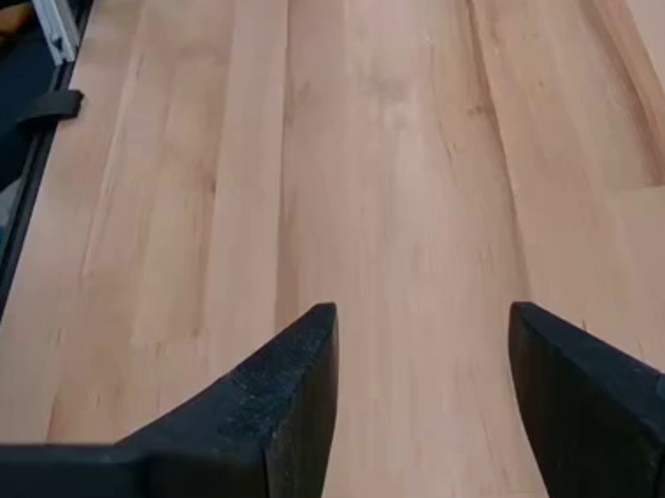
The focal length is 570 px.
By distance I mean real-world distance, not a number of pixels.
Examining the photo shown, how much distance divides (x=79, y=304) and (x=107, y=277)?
2.3 centimetres

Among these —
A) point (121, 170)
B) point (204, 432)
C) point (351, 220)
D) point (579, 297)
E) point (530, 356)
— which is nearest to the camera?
point (204, 432)

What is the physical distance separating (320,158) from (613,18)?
0.203 metres

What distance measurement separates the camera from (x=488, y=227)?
299 mm

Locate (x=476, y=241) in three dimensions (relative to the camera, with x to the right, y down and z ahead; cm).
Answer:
(7.6, -0.4, 29.8)

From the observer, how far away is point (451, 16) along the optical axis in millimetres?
383

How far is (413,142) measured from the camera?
0.340 metres

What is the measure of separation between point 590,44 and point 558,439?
1.039 feet

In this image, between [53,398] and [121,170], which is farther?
[121,170]

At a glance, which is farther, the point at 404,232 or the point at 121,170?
the point at 121,170

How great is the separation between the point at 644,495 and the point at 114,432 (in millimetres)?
300

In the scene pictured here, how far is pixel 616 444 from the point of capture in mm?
68

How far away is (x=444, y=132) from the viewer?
336 mm

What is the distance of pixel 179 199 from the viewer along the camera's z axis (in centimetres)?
38.0

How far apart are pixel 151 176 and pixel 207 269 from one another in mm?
99

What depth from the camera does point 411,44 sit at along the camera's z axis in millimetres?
382

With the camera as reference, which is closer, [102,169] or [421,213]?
[421,213]

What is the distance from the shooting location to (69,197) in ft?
1.368

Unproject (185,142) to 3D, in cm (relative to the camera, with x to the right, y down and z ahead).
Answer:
(-10.3, -7.6, 41.0)

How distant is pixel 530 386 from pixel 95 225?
353 millimetres

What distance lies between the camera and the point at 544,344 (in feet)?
0.287

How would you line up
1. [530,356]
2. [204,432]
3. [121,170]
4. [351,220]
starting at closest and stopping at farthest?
[204,432] < [530,356] < [351,220] < [121,170]

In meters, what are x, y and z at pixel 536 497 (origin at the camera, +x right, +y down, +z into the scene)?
(0.084, 0.102, 0.233)
